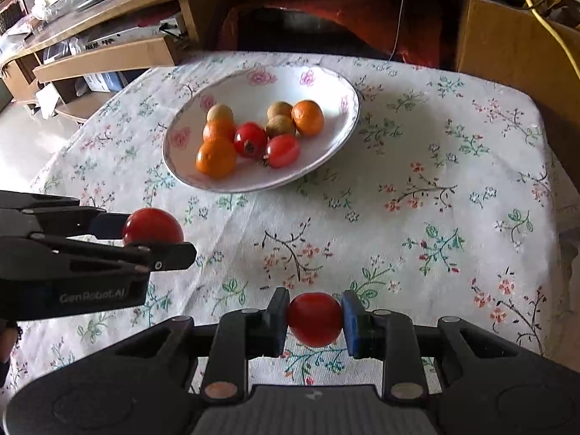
Q1. Would the smaller red tomato at pixel (283, 149) be too wide to fit between fingers spread 3.7 cm apart?
A1. nope

Q2. How do I get the smaller red tomato at pixel (283, 149) to the location of the red cherry tomato at pixel (314, 316)? Answer in camera directions: left/right, up/down, forward/back.
A2. 2.4 cm right, 9.7 cm down, 11.7 cm back

Q3. Against the white plate at pixel (247, 91), is the red cherry tomato at pixel (314, 316) nearer to or farther from the camera? Reply closer or farther.
A3. closer

